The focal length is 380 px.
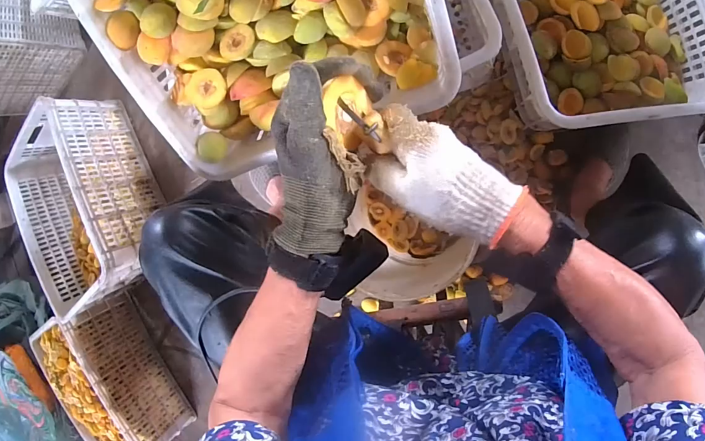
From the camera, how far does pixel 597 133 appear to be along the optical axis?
599 mm

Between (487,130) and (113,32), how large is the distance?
0.591 metres

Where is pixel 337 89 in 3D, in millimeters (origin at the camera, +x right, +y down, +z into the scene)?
(-11, -100, 279)

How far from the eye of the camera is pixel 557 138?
0.652 m

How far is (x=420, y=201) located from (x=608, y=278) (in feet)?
0.505

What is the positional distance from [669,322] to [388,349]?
0.903 feet

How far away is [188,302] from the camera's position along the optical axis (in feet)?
1.288

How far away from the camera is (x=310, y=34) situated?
402 millimetres

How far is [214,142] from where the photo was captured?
466 mm

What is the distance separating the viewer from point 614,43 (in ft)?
1.404

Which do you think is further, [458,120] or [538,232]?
[458,120]

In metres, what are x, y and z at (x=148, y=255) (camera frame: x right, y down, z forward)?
(-0.236, 0.037, 0.395)

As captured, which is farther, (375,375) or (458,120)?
(458,120)

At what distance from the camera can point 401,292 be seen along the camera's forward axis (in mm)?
573

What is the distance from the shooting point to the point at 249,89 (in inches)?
17.03

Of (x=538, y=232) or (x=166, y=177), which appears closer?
(x=538, y=232)

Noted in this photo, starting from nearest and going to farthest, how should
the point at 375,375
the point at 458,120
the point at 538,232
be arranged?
the point at 538,232 → the point at 375,375 → the point at 458,120

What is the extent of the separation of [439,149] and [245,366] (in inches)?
9.46

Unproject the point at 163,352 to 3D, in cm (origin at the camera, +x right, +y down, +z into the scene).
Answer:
(-58.1, 39.1, 101.3)

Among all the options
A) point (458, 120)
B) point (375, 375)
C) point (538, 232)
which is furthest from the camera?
point (458, 120)

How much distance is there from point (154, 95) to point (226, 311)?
27.4 centimetres

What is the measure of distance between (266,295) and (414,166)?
15.6cm

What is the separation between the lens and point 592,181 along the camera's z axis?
585mm
